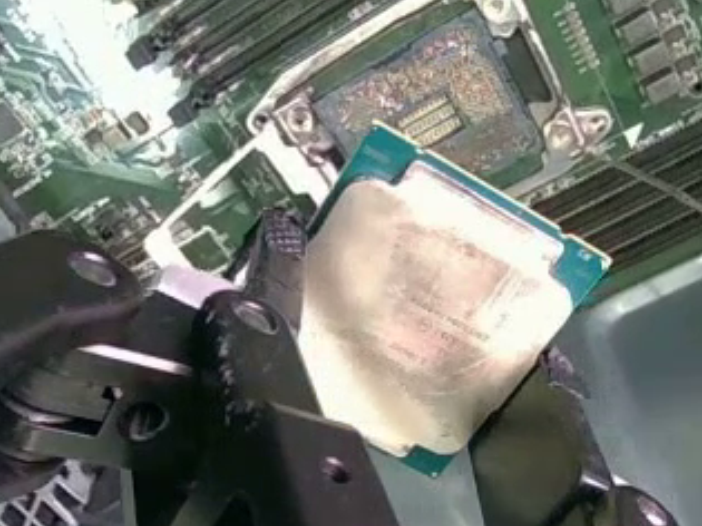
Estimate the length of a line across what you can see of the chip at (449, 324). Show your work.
Physical span ≈ 4.2 cm
Edge pixels: (307, 241), (528, 371)
Span in pixels = √((528 − 307)² + (371 − 241)²) = 256 px
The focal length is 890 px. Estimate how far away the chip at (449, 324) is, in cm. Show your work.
Distance from the camera = focal length × physical span / span in pixels = 890 × 4.2 / 256 = 14.6 cm
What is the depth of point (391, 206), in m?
0.135
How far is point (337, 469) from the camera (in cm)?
8.8
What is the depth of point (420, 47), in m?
0.271
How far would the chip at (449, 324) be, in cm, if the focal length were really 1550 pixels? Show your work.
Distance from the camera = focal length × physical span / span in pixels = 1550 × 4.2 / 256 = 25.4 cm
